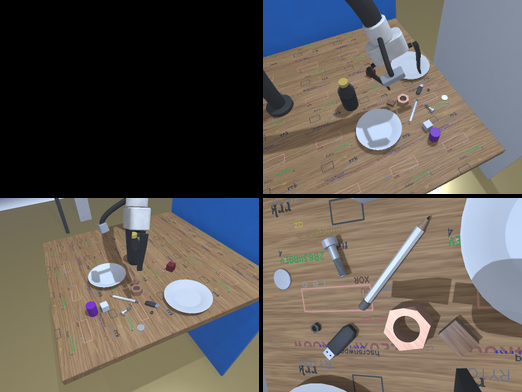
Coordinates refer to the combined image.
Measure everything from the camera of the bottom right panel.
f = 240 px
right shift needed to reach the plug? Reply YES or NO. NO.
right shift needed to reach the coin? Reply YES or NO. NO.
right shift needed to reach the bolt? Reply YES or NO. NO.
